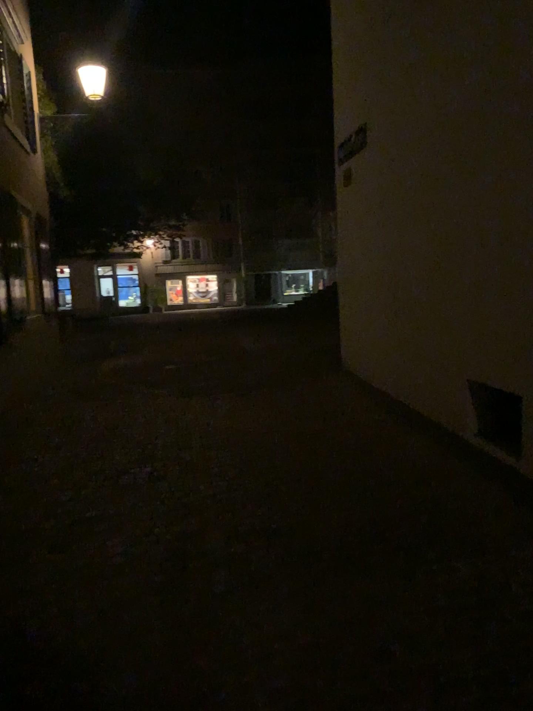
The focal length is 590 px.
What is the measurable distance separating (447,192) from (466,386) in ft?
4.25

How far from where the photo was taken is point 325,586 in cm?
256

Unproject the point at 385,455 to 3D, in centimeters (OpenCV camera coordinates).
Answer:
(84, 75, 414)

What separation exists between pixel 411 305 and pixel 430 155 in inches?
45.2

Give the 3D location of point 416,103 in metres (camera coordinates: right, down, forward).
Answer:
(1.10, -1.79, 4.32)

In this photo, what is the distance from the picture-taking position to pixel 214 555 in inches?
114

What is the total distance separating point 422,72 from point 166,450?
10.9 feet

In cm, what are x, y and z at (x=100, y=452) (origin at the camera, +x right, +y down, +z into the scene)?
(-126, 80, 450)

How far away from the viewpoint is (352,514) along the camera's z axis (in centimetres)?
326

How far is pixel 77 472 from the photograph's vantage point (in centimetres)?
410

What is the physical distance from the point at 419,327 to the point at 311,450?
125cm

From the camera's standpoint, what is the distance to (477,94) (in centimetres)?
347

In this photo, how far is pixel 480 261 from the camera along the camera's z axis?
357 centimetres

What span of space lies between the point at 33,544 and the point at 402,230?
347 centimetres

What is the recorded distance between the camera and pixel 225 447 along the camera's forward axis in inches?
179

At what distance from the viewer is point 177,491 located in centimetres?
373

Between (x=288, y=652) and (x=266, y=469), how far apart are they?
191cm

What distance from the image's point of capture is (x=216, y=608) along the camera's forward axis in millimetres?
2453
